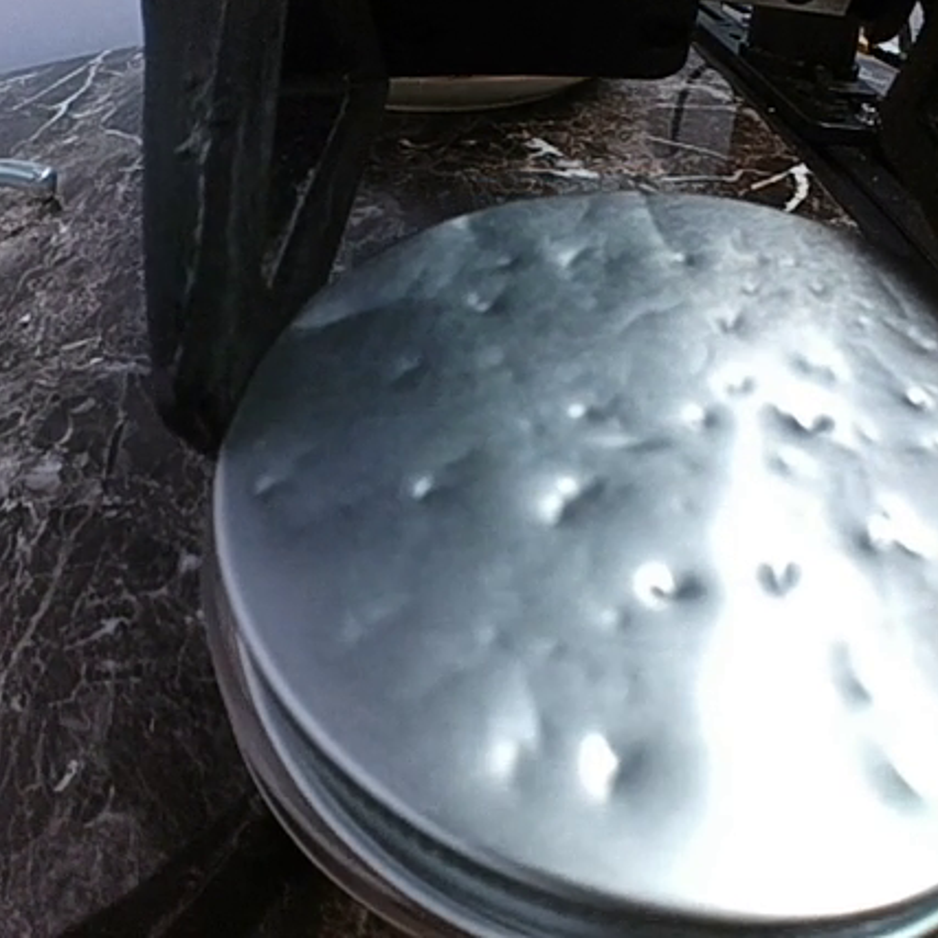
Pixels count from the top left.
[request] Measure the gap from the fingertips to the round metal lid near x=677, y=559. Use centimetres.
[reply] 6.3 centimetres.
